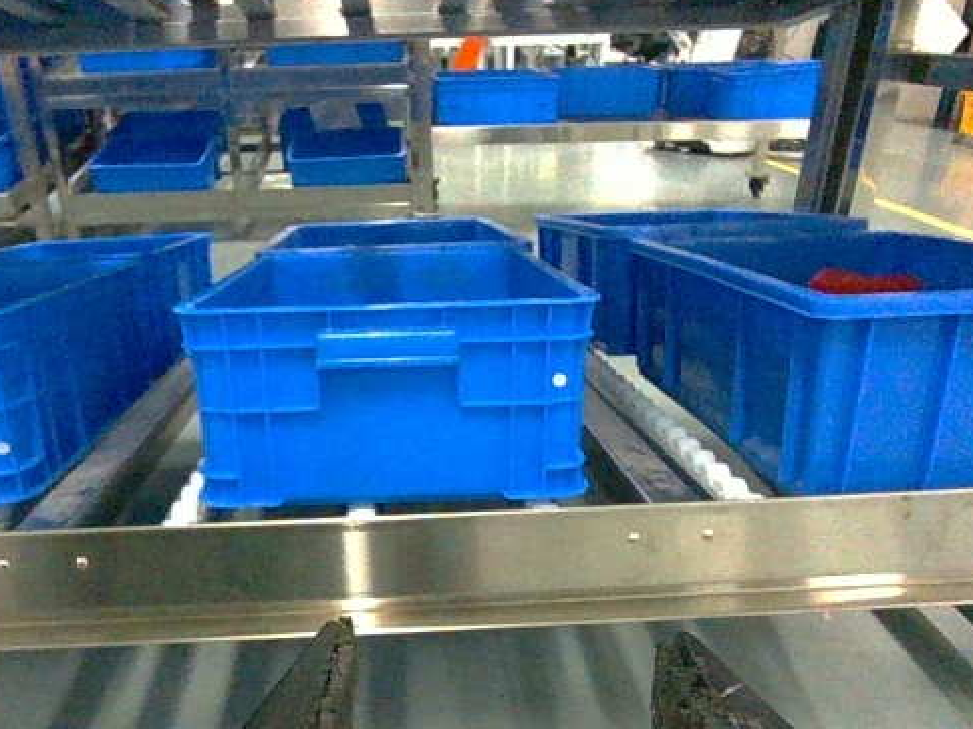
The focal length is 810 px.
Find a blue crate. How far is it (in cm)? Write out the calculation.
Location: (383, 373)
Edges: (198, 379), (582, 370)
Apparent size = √((582 - 198)² + (379 - 370)²) = 384 px
Actual size ≈ 29.1 cm
Distance = focal length · actual size / apparent size = 810 · 29.1 / 384 = 61.4 cm
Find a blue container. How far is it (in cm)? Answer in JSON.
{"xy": [589, 246], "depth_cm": 110.9}
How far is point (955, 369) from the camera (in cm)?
59.3
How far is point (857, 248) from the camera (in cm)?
101.4
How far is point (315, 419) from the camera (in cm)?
62.5
